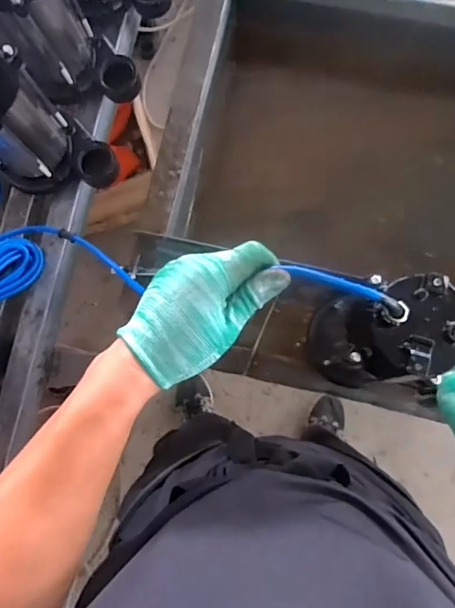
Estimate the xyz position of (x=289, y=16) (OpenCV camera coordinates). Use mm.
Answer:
(101, -469, 751)

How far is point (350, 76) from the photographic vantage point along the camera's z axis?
773mm

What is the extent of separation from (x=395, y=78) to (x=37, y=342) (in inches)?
27.51

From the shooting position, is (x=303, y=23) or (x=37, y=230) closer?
(x=37, y=230)

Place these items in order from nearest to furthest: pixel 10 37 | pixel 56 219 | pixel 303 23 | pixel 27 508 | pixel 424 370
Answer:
pixel 27 508 < pixel 424 370 < pixel 10 37 < pixel 56 219 < pixel 303 23

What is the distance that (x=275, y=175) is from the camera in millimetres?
827

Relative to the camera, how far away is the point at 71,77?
609 mm

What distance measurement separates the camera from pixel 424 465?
4.302 ft

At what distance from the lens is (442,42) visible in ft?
2.365

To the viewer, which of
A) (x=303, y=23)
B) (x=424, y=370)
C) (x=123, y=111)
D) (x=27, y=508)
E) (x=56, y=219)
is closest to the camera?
(x=27, y=508)

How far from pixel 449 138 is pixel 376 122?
0.121m

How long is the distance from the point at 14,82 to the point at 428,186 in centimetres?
64.2

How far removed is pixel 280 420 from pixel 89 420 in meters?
1.077

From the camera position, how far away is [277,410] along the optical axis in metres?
1.336

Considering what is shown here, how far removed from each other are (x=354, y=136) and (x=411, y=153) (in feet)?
0.326

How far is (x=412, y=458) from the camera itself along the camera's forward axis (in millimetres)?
1301

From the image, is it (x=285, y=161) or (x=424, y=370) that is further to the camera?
(x=285, y=161)

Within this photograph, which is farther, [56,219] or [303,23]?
[303,23]

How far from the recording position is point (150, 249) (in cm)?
60.7

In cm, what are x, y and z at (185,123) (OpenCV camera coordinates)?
(-5.9, -25.4, 64.4)

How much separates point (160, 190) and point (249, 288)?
13.66 inches

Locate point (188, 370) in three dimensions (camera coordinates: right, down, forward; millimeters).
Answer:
(-30, 51, 344)

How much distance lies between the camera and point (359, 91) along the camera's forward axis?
0.779 metres
